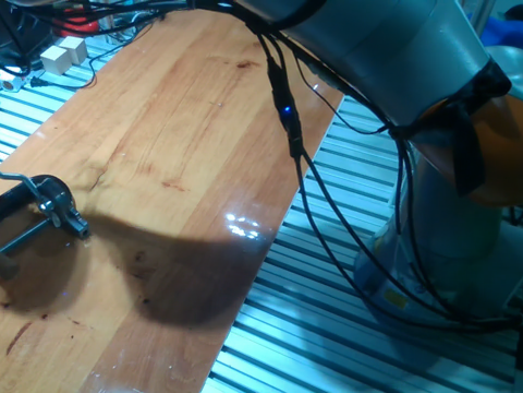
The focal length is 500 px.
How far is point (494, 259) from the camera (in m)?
0.66
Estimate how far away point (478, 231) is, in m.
0.65
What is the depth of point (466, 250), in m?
0.65
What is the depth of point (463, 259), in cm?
65.2
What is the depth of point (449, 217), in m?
0.66
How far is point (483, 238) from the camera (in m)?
0.65
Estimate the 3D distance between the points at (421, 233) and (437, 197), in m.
0.05
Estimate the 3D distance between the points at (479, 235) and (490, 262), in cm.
4.3
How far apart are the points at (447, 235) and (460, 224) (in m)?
0.02
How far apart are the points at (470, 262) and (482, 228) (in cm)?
4.6
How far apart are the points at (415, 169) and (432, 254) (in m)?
0.12
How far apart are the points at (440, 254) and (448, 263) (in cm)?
1.6
